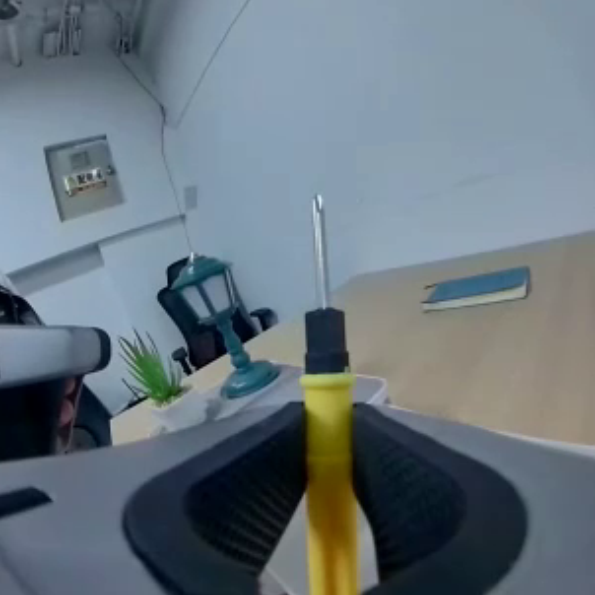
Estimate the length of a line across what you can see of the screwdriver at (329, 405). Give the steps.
Real span: about 1.7 cm
Endpoints: (304, 406), (352, 405)
Span in pixels = sqrt((352 - 304)^2 + (406 - 405)^2) = 48 px
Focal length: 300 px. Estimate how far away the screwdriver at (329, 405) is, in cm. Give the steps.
Depth = focal length * real span / span in pixels = 300 * 1.7 / 48 = 10.6 cm
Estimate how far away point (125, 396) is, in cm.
167.7
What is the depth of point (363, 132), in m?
1.00
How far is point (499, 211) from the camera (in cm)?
76.9
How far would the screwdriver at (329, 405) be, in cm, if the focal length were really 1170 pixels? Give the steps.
Depth = focal length * real span / span in pixels = 1170 * 1.7 / 48 = 41.4 cm
